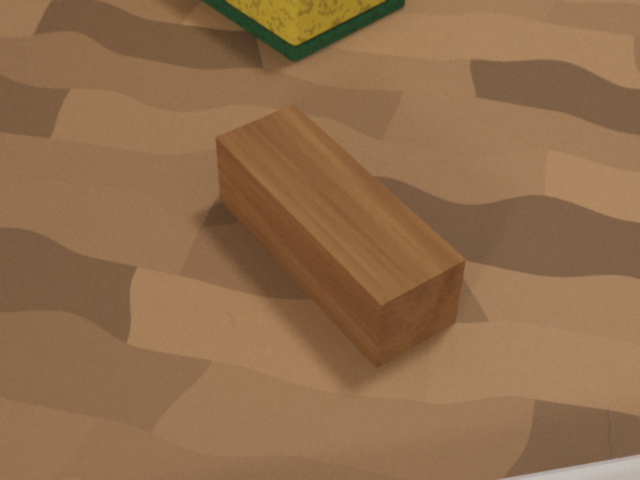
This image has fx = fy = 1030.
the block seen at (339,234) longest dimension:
3 inches
